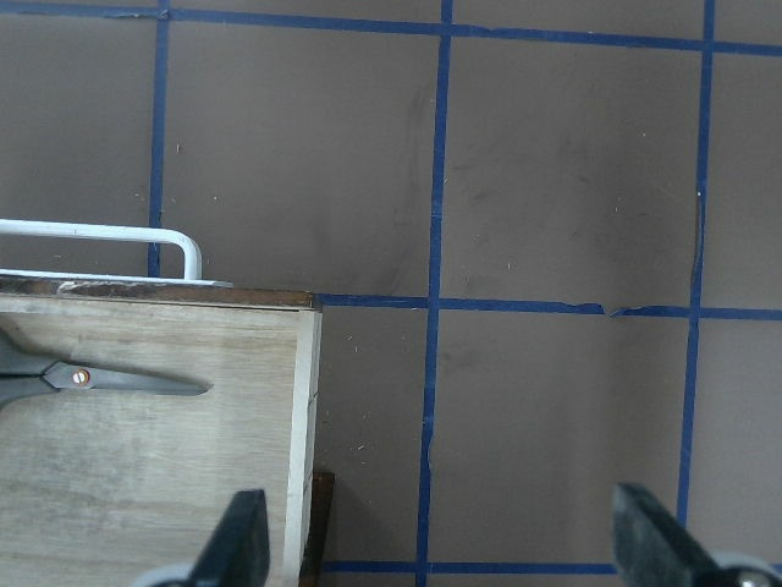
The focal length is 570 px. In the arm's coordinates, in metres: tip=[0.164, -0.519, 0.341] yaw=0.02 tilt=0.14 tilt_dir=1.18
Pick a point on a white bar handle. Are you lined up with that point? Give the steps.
White bar handle: at (9, 226)
Going straight down, the gripper lands at: (390, 370)
Offset right in the picture ≈ -0.234 m
Offset up in the picture ≈ 0.110 m
Picture right, in the arm's axes = (cos(yaw), sin(yaw)) = (cos(0.02), sin(0.02)) = (1.000, 0.020)
Picture up, in the arm's axes = (-sin(yaw), cos(yaw)) = (-0.020, 1.000)
Move = offset right × picture right + offset up × picture up = -0.234 × (1.000, 0.020) + 0.110 × (-0.020, 1.000) = (-0.236, 0.105) m
Target = tip + move = (0.164, -0.519) + (-0.236, 0.105) = (-0.072, -0.414) m
Length of the move = √((-0.236)² + 0.105²) = 0.258 m
Lined up (within 0.02 m)? 0.258 ≥ 0.02, so no
